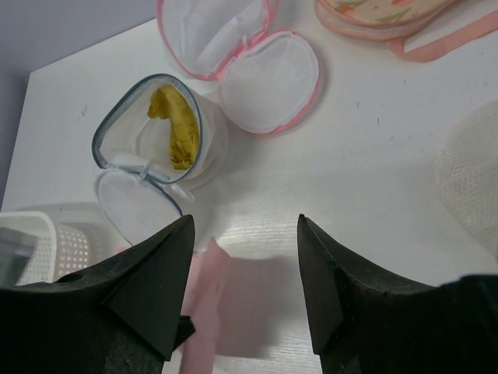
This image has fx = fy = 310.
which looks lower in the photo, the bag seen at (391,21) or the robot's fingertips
the robot's fingertips
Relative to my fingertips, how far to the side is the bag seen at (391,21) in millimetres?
173 to the right
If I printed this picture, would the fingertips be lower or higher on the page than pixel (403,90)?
lower
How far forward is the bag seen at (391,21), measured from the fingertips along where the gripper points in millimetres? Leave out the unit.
317
